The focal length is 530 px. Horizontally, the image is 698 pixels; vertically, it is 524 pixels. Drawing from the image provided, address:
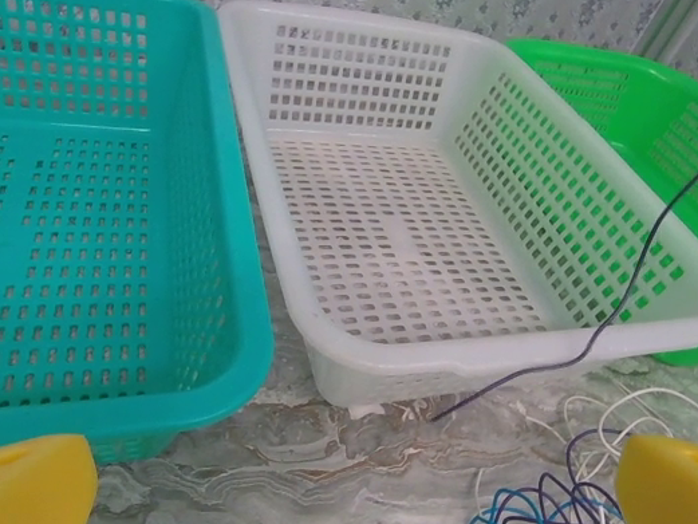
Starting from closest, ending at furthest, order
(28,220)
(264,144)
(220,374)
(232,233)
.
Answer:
(220,374)
(232,233)
(264,144)
(28,220)

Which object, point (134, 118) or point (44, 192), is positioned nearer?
point (44, 192)

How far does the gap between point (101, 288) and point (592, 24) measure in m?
0.73

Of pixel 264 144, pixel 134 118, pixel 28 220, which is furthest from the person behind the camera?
pixel 134 118

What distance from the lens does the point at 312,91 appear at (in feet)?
1.52

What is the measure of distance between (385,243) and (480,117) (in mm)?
174

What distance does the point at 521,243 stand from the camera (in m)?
0.42

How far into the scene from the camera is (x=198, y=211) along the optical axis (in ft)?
0.93

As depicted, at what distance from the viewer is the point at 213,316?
225 mm

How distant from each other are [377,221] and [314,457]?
199 millimetres

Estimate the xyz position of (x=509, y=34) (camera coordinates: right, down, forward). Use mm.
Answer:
(210, -298, 687)

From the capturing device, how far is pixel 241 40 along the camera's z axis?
0.41 metres

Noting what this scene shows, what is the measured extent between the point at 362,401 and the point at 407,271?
125 mm

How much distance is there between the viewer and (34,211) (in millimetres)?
342

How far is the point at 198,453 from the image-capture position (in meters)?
0.26

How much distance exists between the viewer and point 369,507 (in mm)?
265

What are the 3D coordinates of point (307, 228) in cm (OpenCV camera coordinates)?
(-3.1, -2.5, 39.2)

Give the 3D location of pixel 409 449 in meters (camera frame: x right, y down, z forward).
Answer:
(0.034, 0.105, 0.293)

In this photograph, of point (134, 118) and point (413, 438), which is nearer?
point (413, 438)

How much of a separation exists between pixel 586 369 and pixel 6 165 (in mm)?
429

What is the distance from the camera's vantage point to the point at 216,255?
0.775 ft

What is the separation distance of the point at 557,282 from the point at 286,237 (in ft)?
0.80
